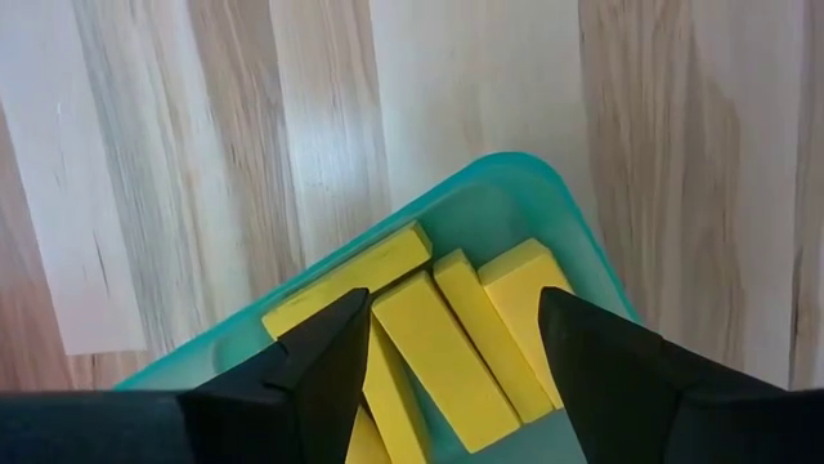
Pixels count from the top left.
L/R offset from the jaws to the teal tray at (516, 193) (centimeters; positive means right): 3.5
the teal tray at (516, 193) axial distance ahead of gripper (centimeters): 8.6
